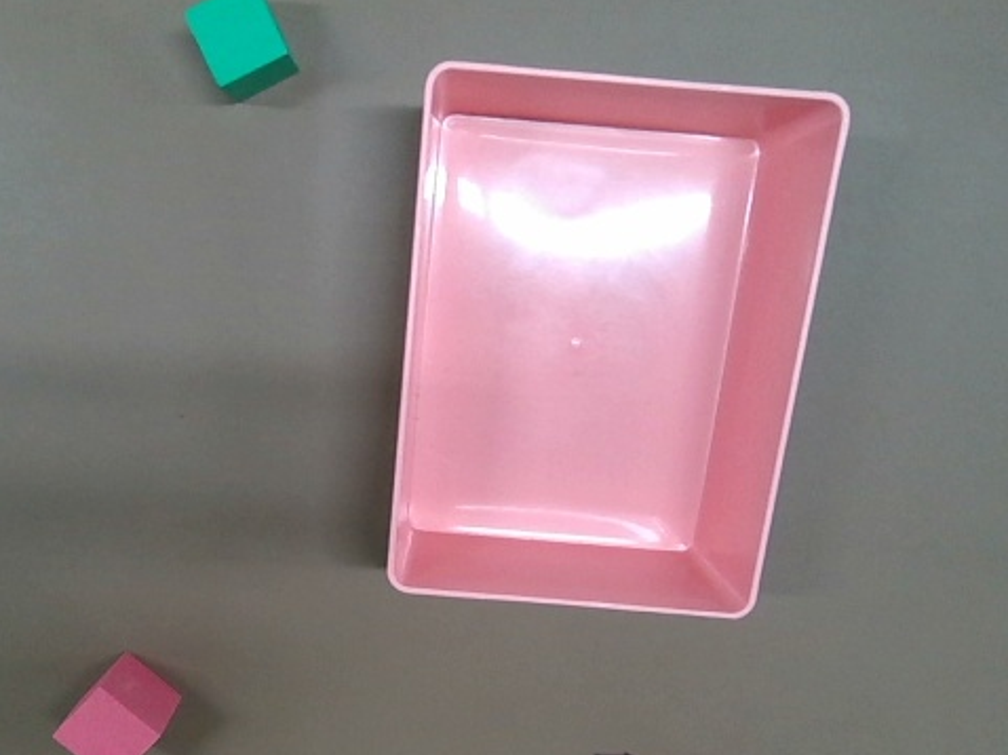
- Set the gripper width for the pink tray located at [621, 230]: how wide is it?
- The pink tray located at [621, 230]: about 25.4cm.
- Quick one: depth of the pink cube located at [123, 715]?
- The pink cube located at [123, 715] sits about 60.8cm away.
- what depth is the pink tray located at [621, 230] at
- The pink tray located at [621, 230] sits about 56.7cm away.
